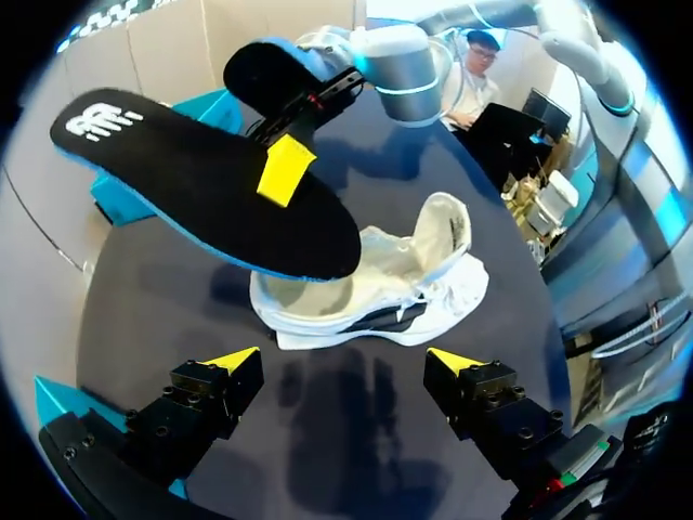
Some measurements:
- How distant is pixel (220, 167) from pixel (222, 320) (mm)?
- approximately 234 mm
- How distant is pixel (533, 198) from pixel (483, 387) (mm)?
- approximately 2158 mm
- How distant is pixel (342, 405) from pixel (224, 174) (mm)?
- approximately 251 mm
